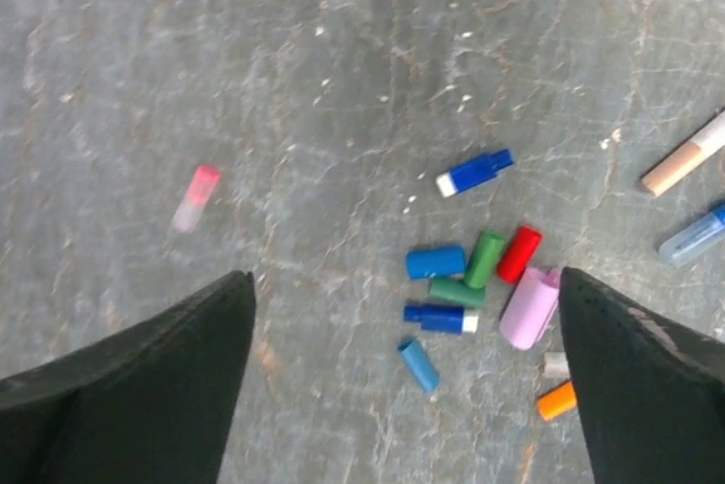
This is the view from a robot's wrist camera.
[request] How far is the blue-labelled pen near (708, 229) from the end of the gripper fingers?
[reply] That's about 194 mm.
[request] How far is it from the fingertips to the orange cap near (557, 401)?
[reply] About 198 mm straight-line.
